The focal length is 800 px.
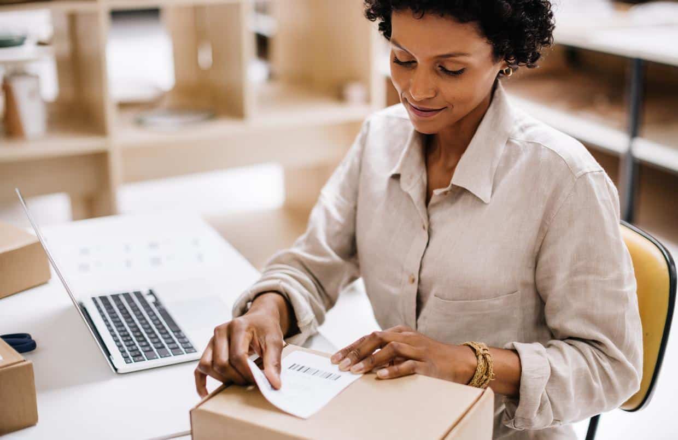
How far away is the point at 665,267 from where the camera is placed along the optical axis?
1265 millimetres

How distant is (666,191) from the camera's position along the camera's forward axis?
13.2 ft

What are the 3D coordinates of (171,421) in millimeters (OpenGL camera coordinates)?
(-229, -277, -1098)

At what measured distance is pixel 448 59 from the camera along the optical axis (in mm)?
1153

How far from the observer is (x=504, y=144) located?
1257mm

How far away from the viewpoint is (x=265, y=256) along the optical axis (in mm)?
3186

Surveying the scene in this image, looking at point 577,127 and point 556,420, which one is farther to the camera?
point 577,127

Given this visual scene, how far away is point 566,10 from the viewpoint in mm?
4094

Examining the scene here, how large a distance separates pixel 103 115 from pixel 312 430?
2007 mm

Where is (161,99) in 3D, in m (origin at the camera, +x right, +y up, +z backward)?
(-0.69, 0.47, -3.13)

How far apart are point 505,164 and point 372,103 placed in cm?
191

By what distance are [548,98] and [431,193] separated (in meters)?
2.65

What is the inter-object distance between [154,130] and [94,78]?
0.26 m

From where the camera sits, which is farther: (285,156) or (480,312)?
(285,156)

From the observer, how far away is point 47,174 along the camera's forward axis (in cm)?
273

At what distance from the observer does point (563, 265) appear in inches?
45.8

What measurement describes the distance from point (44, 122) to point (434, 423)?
2160mm

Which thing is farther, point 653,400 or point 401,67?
point 653,400

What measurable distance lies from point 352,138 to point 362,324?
80 centimetres

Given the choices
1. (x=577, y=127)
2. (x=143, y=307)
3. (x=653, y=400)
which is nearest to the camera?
(x=143, y=307)

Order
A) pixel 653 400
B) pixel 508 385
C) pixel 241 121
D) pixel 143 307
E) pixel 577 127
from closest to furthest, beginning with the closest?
pixel 508 385 → pixel 143 307 → pixel 653 400 → pixel 241 121 → pixel 577 127

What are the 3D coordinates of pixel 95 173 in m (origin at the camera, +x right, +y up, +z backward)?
(-0.85, 0.16, -2.79)

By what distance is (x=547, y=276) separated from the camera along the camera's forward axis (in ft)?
3.92
